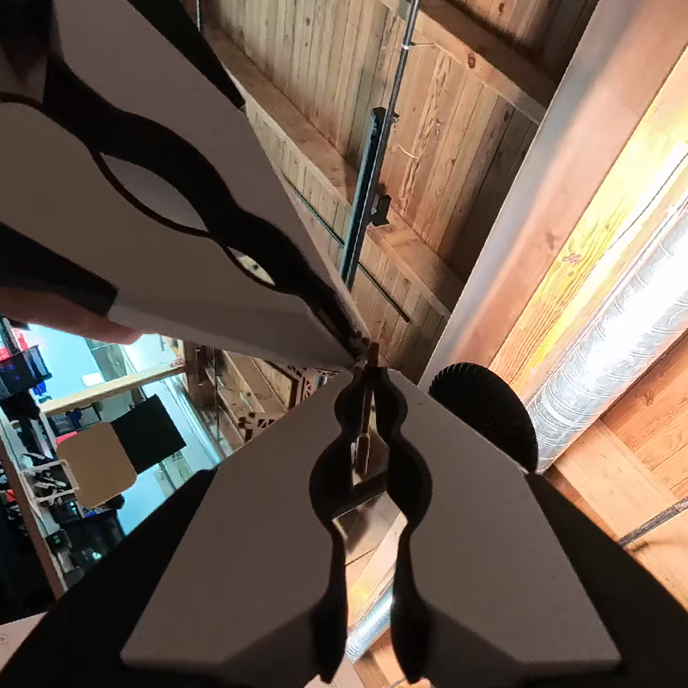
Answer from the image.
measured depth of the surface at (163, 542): 0.077 m
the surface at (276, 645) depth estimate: 0.062 m
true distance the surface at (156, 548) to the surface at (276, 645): 0.025 m
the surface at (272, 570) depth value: 0.072 m
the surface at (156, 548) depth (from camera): 0.076 m
